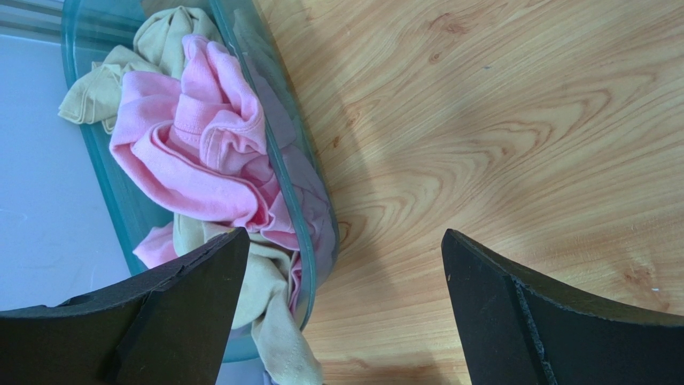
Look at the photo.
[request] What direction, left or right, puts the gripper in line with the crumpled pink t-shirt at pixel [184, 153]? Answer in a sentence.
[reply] Horizontally, the crumpled pink t-shirt at pixel [184, 153] is offset from the gripper to the left.
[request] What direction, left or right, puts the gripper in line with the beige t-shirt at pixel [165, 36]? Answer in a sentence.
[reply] Horizontally, the beige t-shirt at pixel [165, 36] is offset from the gripper to the left.
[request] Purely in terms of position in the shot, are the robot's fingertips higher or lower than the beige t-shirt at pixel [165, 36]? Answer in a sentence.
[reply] The robot's fingertips are lower in the shot.
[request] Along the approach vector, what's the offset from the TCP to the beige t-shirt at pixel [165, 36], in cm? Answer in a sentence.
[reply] Projected onto the approach axis, the distance from the fingertips to the beige t-shirt at pixel [165, 36] comes to 24.4 cm.
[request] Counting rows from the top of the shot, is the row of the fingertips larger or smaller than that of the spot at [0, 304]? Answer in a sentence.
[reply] The row number is smaller for the fingertips.
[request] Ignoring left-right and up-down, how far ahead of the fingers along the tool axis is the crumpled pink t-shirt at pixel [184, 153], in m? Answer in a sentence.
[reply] In the gripper's forward direction, the gap from the tips to the crumpled pink t-shirt at pixel [184, 153] measures 0.063 m.
